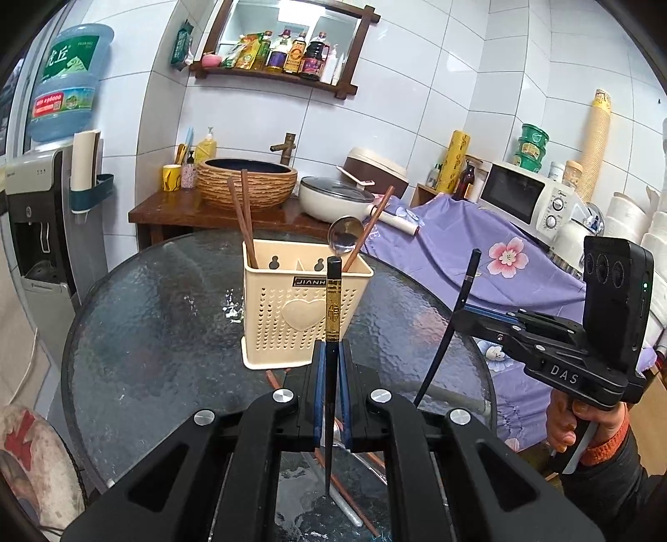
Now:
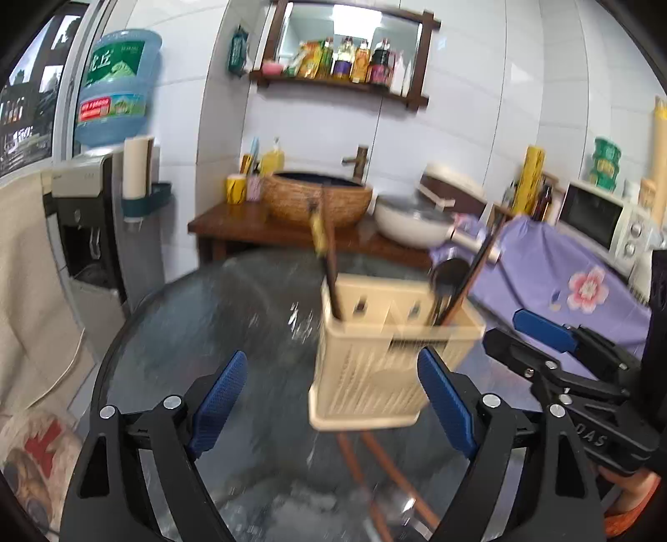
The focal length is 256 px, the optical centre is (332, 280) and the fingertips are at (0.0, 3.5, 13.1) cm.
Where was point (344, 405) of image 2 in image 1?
[267, 341]
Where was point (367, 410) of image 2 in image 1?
[288, 347]
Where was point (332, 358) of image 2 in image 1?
[252, 293]
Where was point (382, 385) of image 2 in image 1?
[296, 320]
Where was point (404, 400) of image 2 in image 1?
[316, 337]
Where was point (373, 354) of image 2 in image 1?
[282, 288]
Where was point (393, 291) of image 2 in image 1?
[301, 245]
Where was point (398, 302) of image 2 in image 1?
[306, 255]
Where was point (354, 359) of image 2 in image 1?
[268, 291]
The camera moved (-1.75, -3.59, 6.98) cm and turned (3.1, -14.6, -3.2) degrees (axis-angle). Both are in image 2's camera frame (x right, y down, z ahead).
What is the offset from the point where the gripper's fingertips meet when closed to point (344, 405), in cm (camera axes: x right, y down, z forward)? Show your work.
In image 1: (267, 341)
Lens distortion: too large to triangulate
Depth ≈ 23.3 cm
Right of the camera ≈ 1.1 cm
Down from the camera ≈ 12.4 cm
Offset = (right, down, depth) - fingertips = (1.1, 12.4, 23.3) - (0.0, 3.5, 13.1) = (1.1, 8.9, 10.2) cm
Between the fingers? no
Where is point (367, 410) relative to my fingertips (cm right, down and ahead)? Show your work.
In image 1: (288, 347)
Lens distortion: too large to triangulate
Depth ≈ 24.2 cm
Right of the camera ≈ 3.7 cm
Down from the camera ≈ 13.6 cm
Offset = (right, down, depth) - fingertips = (3.7, 13.6, 24.2) - (0.0, 3.5, 13.1) = (3.7, 10.1, 11.1) cm
Between the fingers? no
